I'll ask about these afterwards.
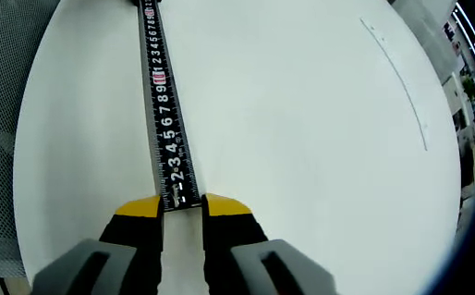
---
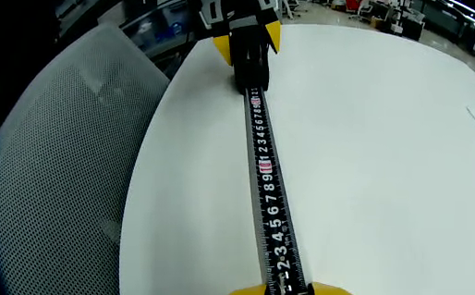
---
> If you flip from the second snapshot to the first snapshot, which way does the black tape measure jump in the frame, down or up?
Up.
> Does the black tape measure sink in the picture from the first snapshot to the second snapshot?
Yes.
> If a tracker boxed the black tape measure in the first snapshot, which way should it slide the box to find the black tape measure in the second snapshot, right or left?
Right.
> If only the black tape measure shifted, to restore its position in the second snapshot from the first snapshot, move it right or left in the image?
Right.
